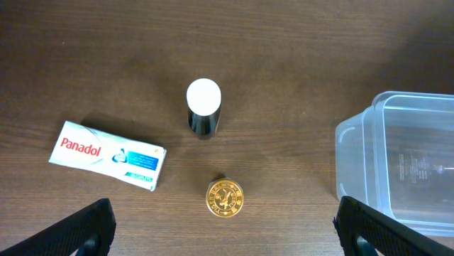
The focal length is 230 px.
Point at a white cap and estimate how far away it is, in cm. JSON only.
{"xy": [203, 91], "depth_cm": 20.1}
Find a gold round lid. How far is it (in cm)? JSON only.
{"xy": [224, 193], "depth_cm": 24.3}
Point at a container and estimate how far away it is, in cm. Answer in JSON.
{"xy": [394, 139], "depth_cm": 32.3}
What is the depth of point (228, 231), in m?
0.28
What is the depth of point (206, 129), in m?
0.25
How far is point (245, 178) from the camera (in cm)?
29.9
